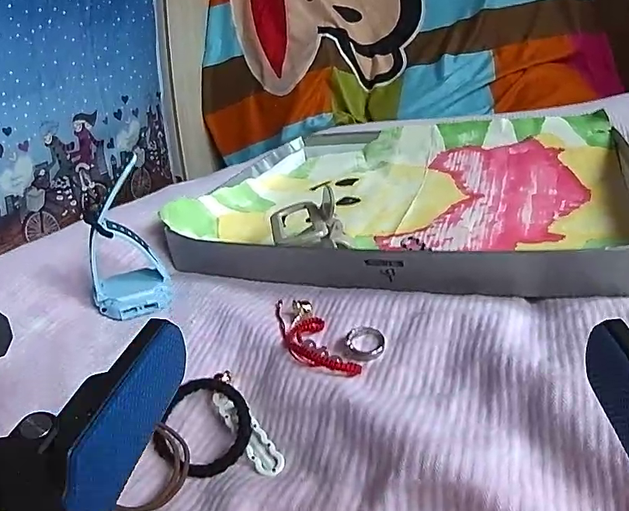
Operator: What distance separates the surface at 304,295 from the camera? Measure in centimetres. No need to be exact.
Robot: 29 centimetres
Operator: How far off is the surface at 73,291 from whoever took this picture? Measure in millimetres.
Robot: 304 millimetres
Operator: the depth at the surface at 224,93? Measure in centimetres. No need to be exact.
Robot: 145 centimetres
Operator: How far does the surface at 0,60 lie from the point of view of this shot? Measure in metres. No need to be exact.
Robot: 0.78 metres
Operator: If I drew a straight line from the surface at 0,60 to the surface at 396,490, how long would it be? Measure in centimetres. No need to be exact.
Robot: 104 centimetres
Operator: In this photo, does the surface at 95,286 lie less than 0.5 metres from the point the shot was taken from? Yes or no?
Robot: yes
